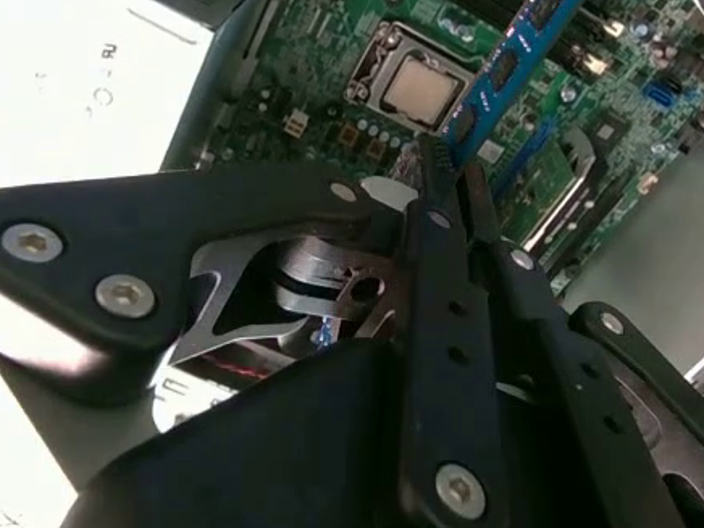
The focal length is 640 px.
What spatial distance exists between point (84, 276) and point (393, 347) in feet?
0.137

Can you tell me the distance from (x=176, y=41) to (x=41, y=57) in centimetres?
4.8

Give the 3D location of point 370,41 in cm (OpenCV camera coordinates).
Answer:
(1.0, -12.2, 34.3)

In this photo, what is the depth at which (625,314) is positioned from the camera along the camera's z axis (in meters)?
0.365

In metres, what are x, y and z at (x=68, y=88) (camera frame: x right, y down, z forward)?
(-0.099, -0.061, 0.225)

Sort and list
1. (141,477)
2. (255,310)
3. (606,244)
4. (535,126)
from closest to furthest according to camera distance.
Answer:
(141,477), (255,310), (535,126), (606,244)

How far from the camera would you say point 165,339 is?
0.248 ft

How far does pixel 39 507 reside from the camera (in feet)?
0.245

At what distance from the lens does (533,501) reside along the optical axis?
0.078 metres

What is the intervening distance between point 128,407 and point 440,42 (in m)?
0.306

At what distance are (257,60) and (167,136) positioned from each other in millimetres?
144

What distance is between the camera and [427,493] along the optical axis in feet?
0.213

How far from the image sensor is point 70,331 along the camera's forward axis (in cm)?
7.1

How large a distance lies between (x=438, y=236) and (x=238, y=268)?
1.45 inches

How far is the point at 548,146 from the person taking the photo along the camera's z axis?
34.7 centimetres

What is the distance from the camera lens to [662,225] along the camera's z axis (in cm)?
36.2

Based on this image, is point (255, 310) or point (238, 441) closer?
point (238, 441)

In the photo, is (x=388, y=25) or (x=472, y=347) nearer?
(x=472, y=347)

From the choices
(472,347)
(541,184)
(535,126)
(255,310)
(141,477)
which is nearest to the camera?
(141,477)

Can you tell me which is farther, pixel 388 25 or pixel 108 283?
pixel 388 25

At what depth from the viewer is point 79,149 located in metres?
0.239

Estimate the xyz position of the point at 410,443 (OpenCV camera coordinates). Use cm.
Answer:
(0.6, 1.9, 7.0)

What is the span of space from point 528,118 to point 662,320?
133 millimetres
